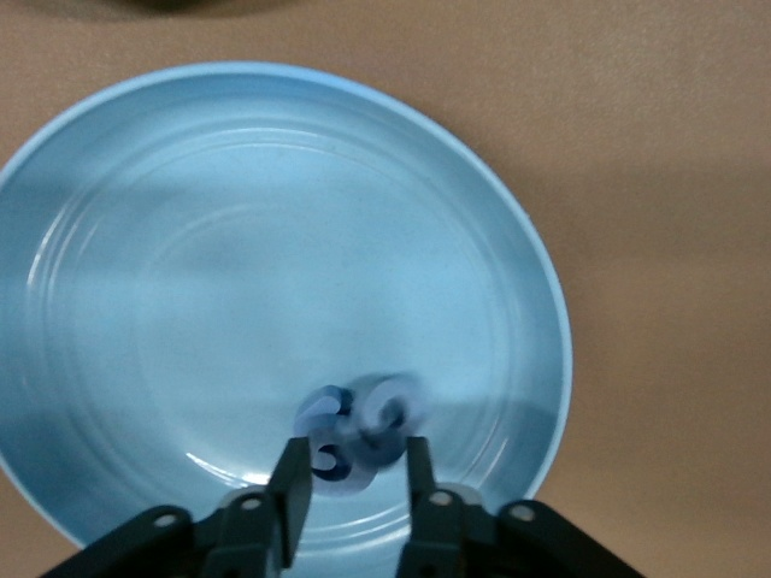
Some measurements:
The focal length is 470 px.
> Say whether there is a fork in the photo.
No, there isn't.
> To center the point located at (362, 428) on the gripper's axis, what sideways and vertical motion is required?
Right by 0.1 cm; up by 1.0 cm
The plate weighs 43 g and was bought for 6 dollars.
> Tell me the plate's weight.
43 g
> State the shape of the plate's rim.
Round
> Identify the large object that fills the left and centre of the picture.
It is a light blue plate.
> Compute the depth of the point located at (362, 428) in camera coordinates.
16.7 cm
